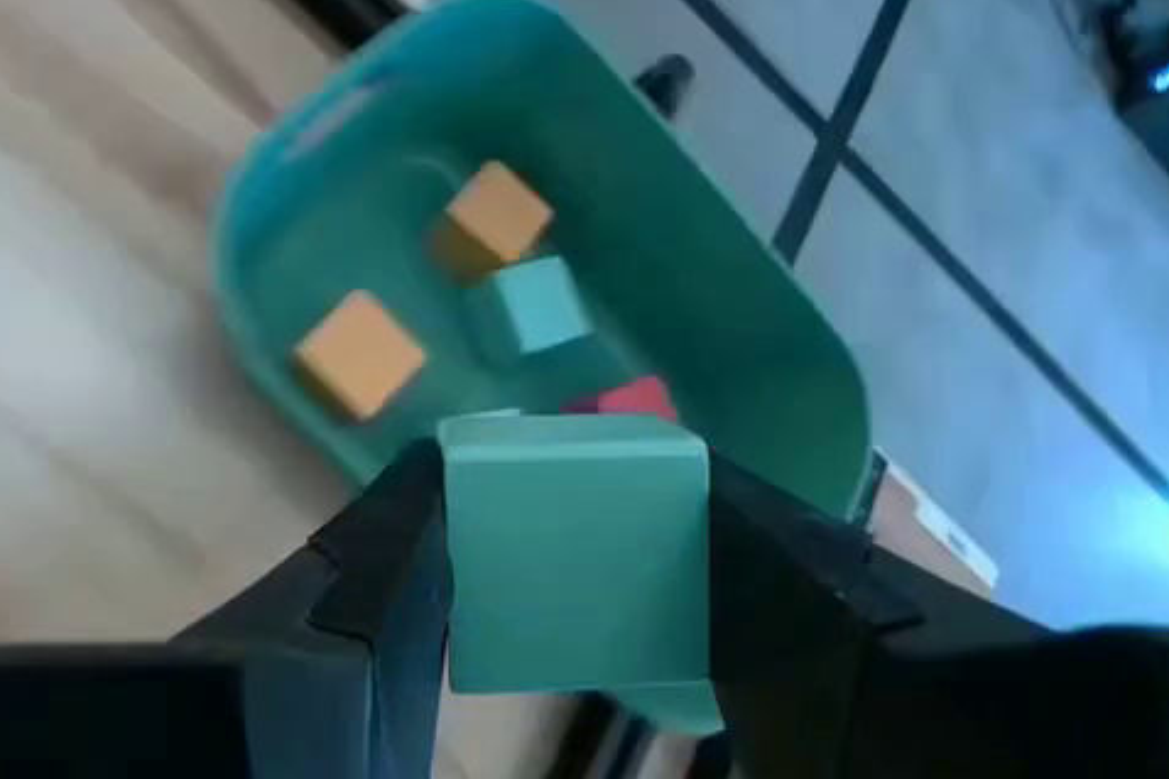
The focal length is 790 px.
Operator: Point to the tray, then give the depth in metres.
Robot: (677, 292), 0.300 meters
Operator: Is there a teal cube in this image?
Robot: yep
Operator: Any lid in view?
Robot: nope
